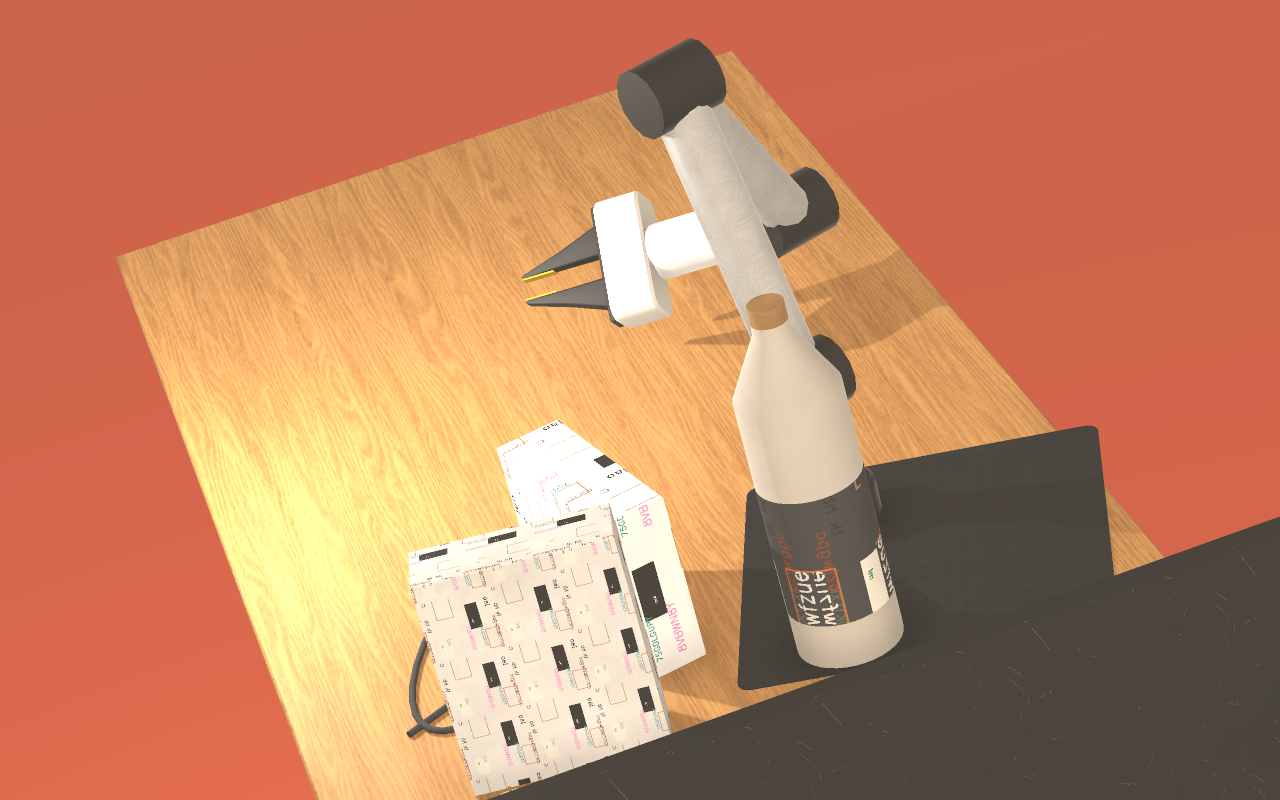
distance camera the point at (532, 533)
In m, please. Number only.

3.06

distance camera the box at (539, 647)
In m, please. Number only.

3.06

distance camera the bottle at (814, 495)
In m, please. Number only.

3.08

